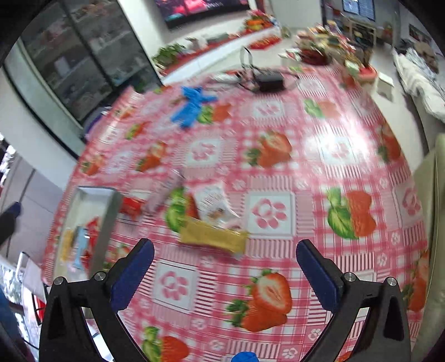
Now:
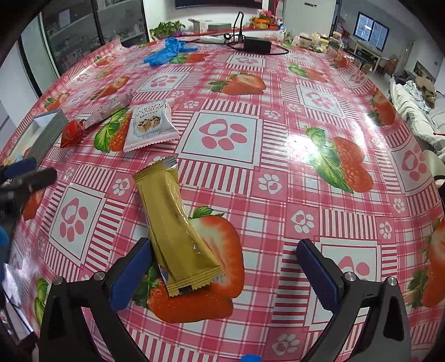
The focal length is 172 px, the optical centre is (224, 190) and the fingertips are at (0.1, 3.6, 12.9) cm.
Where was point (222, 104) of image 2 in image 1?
[262, 181]
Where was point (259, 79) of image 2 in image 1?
[285, 139]
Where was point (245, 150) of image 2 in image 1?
[286, 225]
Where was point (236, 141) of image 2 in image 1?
[279, 218]
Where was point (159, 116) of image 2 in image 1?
[222, 208]
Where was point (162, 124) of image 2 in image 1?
[227, 215]
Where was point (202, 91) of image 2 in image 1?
[243, 165]
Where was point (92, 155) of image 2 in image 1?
[171, 236]
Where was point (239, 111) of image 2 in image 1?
[277, 187]
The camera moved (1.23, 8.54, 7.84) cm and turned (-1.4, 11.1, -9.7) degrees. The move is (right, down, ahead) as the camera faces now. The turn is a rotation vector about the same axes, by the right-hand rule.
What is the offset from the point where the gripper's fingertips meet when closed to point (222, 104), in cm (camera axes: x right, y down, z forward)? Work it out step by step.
Same point in image 1: (262, 181)
Lens distortion: too large to triangulate
Depth ≈ 18.1 cm
Right of the camera ≈ -0.2 cm
Down from the camera ≈ -9.9 cm
Offset = (right, down, depth) − fingertips = (-0.2, -9.9, 18.1) − (0.1, 3.6, 12.9) = (-0.3, -13.5, 5.2) cm
Is that point where the fingertips would close? no
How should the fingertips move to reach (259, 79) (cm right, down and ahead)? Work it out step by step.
Same point in image 1: (285, 139)
Lens distortion: too large to triangulate
Depth ≈ 21.9 cm
Right of the camera ≈ 5.4 cm
Down from the camera ≈ -16.9 cm
Offset = (right, down, depth) − fingertips = (5.4, -16.9, 21.9) − (0.1, 3.6, 12.9) = (5.3, -20.5, 9.0) cm
Is that point where the fingertips would close? no
